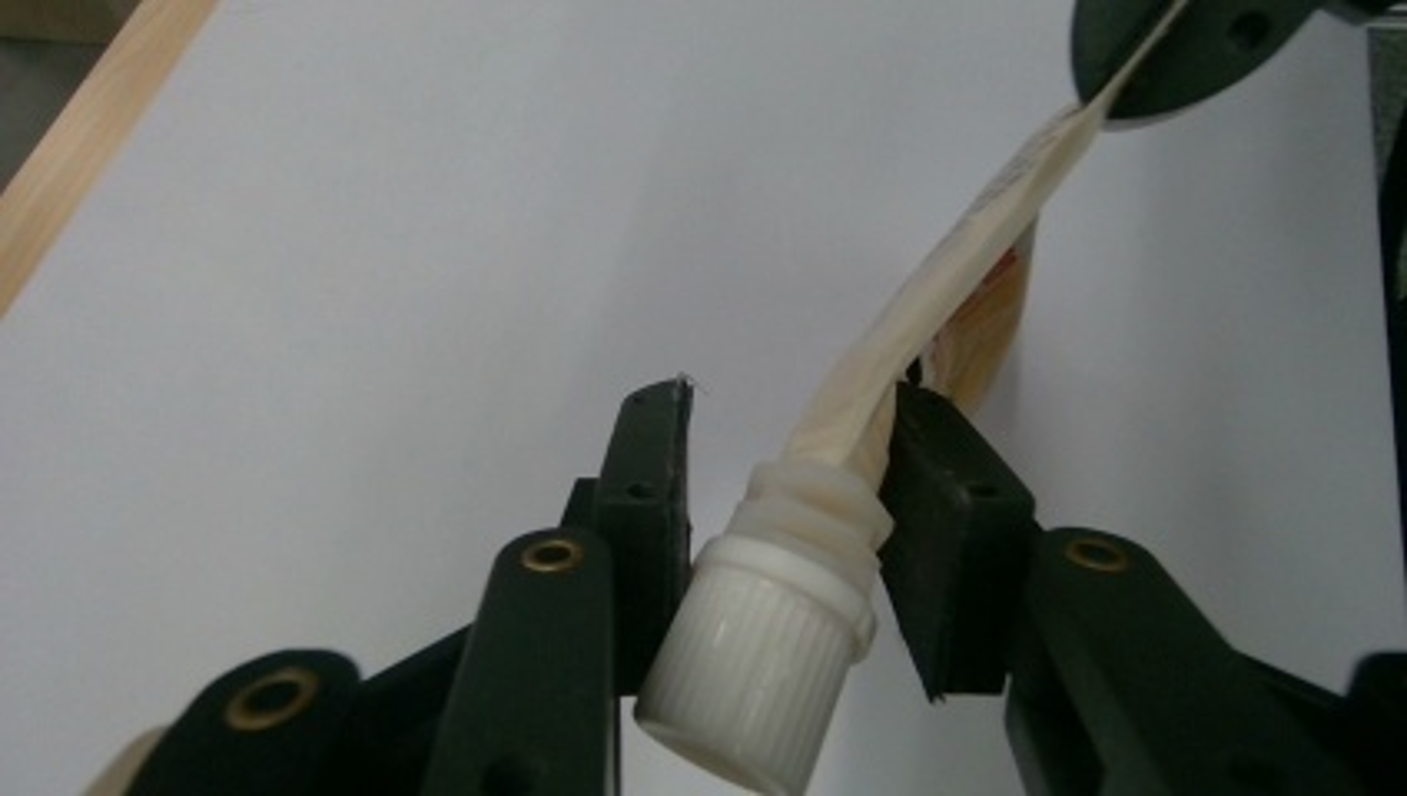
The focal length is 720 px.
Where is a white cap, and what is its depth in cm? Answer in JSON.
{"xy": [774, 621], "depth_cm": 7.4}
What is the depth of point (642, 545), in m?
0.079
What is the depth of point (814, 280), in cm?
24.5
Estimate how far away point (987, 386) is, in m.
0.212
